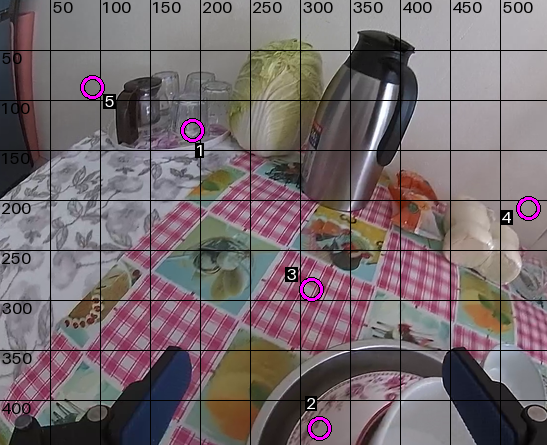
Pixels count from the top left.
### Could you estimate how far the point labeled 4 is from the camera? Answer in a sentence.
The estimated depth of the point labeled 4 from the camera is 478 mm.

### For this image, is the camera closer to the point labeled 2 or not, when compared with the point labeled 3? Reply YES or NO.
YES

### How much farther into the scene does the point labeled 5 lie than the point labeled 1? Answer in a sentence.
Behind the point labeled 1, at a greater camera distance, sits the point labeled 5, by 296 mm.

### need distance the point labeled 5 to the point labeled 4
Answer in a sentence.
distance from the point labeled 5 to the point labeled 4 is roughly 1284 mm

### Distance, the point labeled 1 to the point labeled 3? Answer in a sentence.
The estimated distance from the point labeled 3 to the point labeled 1 is 362 mm.

